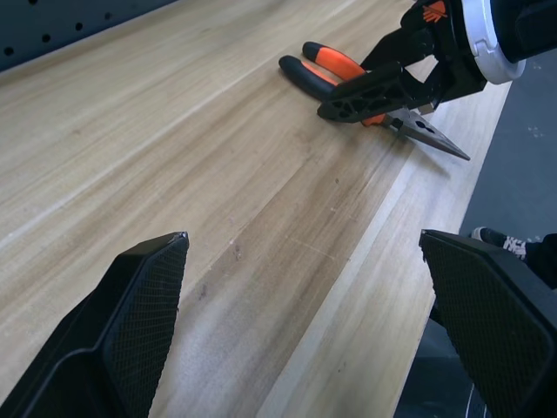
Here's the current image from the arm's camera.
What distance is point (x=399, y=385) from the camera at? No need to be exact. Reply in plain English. 169 millimeters or so.
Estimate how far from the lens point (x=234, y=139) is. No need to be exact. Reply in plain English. Point (x=234, y=139) sits about 226 millimeters away.
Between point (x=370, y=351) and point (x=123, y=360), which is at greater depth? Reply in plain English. Point (x=370, y=351) is further.
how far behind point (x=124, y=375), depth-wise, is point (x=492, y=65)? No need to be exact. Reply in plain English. I'd say 117 millimeters.
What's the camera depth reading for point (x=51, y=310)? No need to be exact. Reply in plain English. Around 151 millimeters.
